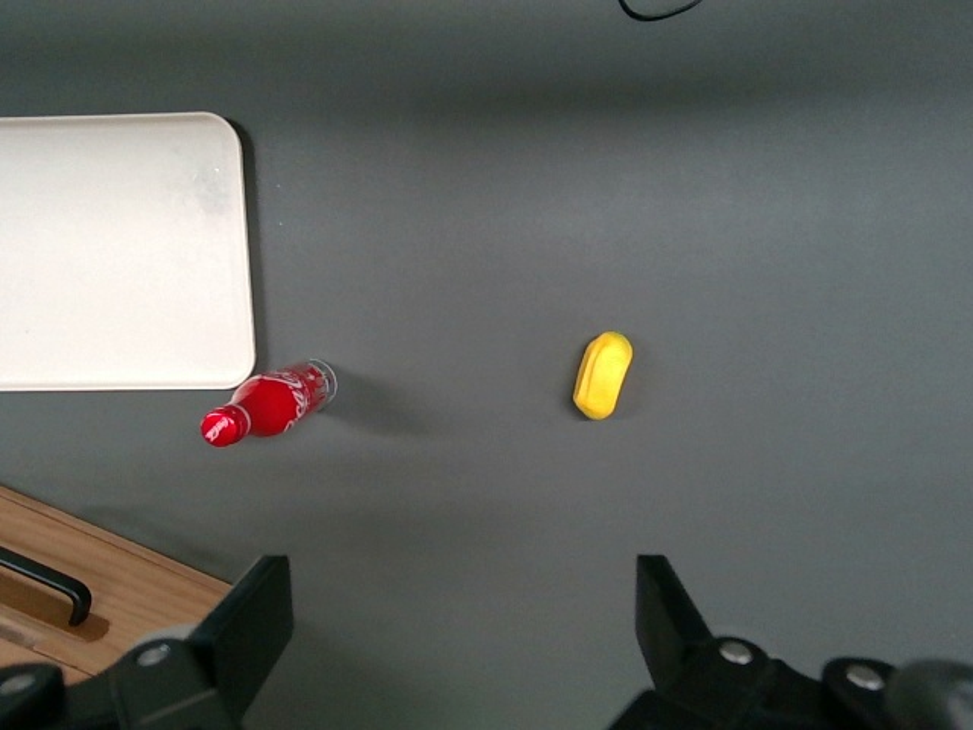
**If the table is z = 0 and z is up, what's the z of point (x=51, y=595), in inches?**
4.3 inches.

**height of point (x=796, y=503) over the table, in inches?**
0.0 inches.

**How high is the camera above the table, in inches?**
22.9 inches.

